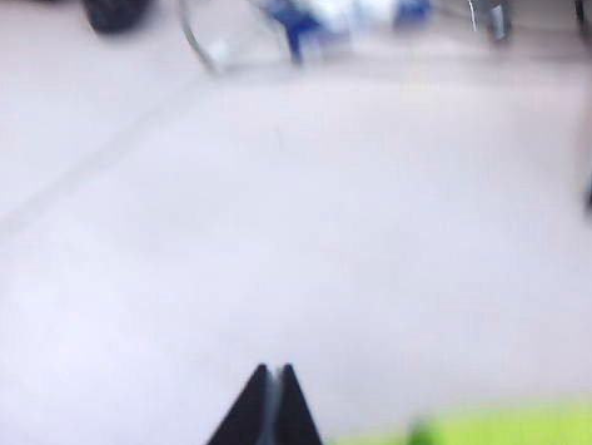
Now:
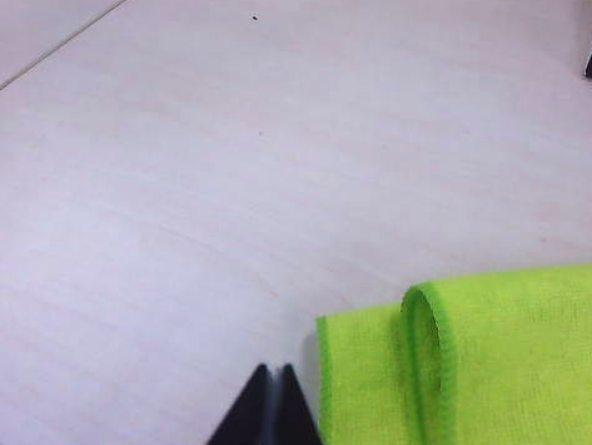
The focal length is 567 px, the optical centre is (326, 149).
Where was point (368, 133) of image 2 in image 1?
[381, 257]
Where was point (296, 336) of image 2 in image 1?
out of view
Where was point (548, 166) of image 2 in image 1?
[547, 298]
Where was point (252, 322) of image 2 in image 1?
out of view
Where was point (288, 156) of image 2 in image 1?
[306, 277]
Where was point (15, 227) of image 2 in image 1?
[57, 340]
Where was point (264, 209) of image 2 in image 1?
[283, 332]
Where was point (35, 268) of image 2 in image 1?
[74, 384]
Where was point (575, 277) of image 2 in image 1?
[566, 425]
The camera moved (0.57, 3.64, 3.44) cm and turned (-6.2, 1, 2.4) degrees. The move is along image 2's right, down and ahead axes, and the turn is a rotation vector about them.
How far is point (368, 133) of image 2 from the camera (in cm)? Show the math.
Match in image 1: (381, 257)
Lens distortion: small
Without the rotation = (381, 257) rotated by (6.2, -1, -2.4) degrees = (373, 192)
Parallax in y = 192 - 133 = 59 px
Pixels from centre = 192 - 149 = 43 px
Depth = (focal length * move down - pixels from centre * move ahead) / parallax = (567 * 3.64 - 43 * 3.44) / 59 = (2063.88 - 147.92) / 59 = 1915.96 / 59 = 32.5 cm
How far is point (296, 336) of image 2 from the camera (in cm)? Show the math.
Match in image 1: out of view, so can't triangulate
Estimated depth ≈ 23.9 cm
